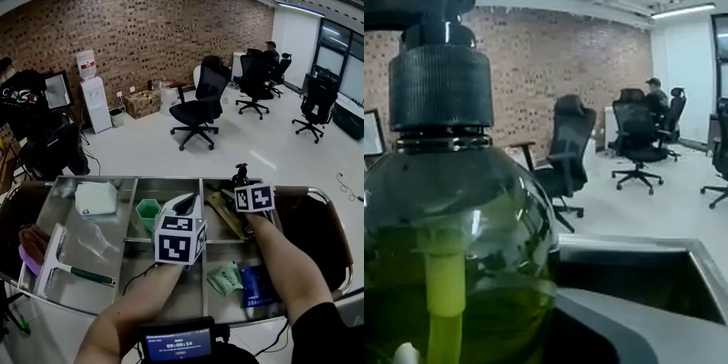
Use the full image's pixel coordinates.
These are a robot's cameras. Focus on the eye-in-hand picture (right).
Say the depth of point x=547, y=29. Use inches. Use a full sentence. Point x=547, y=29 is at a depth of 149.9 inches.
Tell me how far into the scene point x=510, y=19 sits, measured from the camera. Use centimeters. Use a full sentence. The camera sees point x=510, y=19 at a depth of 334.4 centimeters.
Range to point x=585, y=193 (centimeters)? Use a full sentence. Point x=585, y=193 lies at roughly 329.9 centimeters from the camera.
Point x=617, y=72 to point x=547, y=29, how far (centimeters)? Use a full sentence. The direct distance between point x=617, y=72 and point x=547, y=29 works out to 206.4 centimeters.
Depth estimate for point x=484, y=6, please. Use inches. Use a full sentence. Point x=484, y=6 sits 118.6 inches from the camera.
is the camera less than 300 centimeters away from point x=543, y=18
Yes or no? No
